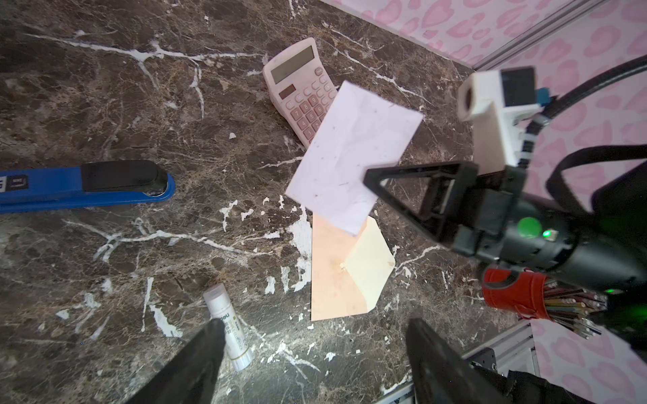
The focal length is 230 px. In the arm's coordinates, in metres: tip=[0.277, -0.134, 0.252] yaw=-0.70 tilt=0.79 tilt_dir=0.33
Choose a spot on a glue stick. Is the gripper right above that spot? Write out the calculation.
Glue stick: pixel (216, 298)
Where the gripper would land: (228, 275)
Error right in the image ≈ -0.015 m
Error up in the image ≈ -0.021 m
Image right, in the arm's axes = (cos(yaw), sin(yaw)) = (cos(-0.70), sin(-0.70)) = (0.765, -0.644)
Image up, in the arm's axes = (-sin(yaw), cos(yaw)) = (0.644, 0.765)
Move = error right × image right + error up × image up = -0.015 × (0.765, -0.644) + (-0.021) × (0.644, 0.765) = (-0.025, -0.006) m
New position = tip + move = (0.277, -0.134) + (-0.025, -0.006) = (0.252, -0.140) m
Distance to move = √((-0.025)² + (-0.006)²) = 0.026 m
Lined up (within 0.02 m)? 0.026 ≥ 0.02, so no
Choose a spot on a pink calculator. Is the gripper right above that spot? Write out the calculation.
Pink calculator: pixel (300, 85)
Where the gripper would land: (228, 275)
Error right in the image ≈ 0.088 m
Error up in the image ≈ 0.279 m
Image right, in the arm's axes = (cos(yaw), sin(yaw)) = (cos(-0.70), sin(-0.70)) = (0.765, -0.644)
Image up, in the arm's axes = (-sin(yaw), cos(yaw)) = (0.644, 0.765)
Move = error right × image right + error up × image up = 0.088 × (0.765, -0.644) + 0.279 × (0.644, 0.765) = (0.247, 0.157) m
New position = tip + move = (0.277, -0.134) + (0.247, 0.157) = (0.524, 0.023) m
Distance to move = √(0.247² + 0.157²) = 0.293 m
Lined up (within 0.02 m)? 0.293 ≥ 0.02, so no
